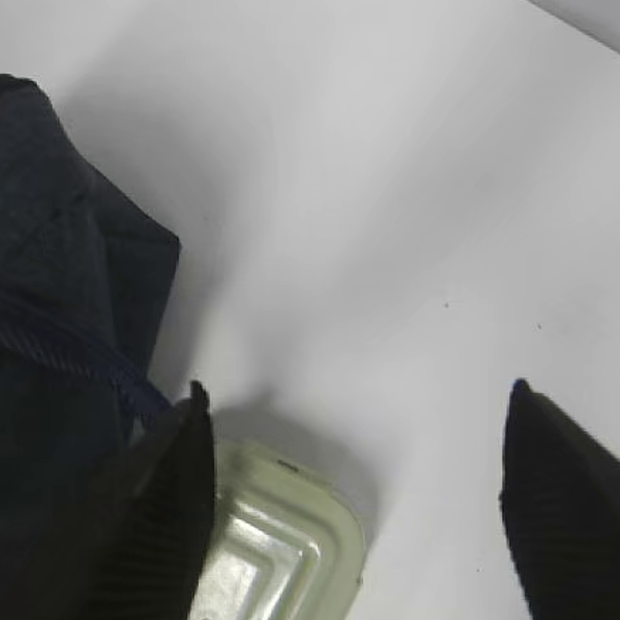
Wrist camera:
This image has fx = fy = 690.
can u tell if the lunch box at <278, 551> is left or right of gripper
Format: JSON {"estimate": "left"}
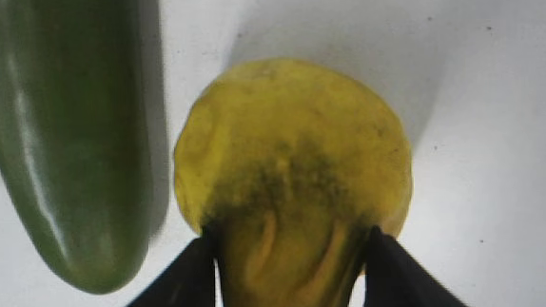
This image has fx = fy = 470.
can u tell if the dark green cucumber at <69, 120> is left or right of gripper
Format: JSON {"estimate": "left"}
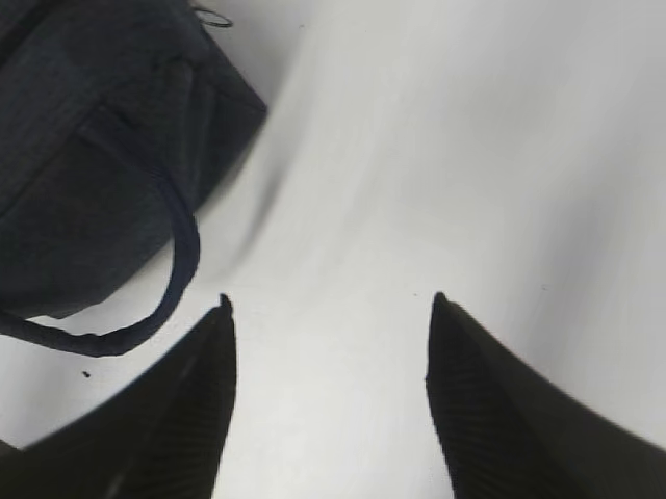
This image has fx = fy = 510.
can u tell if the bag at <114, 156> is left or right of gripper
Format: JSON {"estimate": "left"}
